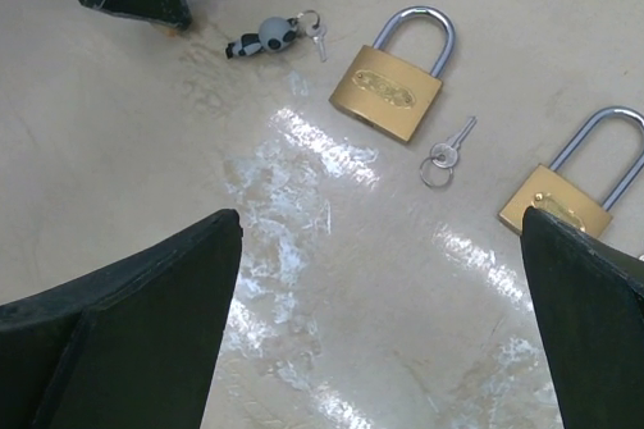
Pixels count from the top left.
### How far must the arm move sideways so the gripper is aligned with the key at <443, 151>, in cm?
Just about 4.3 cm right.

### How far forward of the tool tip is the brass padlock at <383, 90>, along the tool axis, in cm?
18.3 cm forward.

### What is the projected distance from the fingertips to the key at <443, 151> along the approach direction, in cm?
Roughly 14.9 cm ahead of the tips.

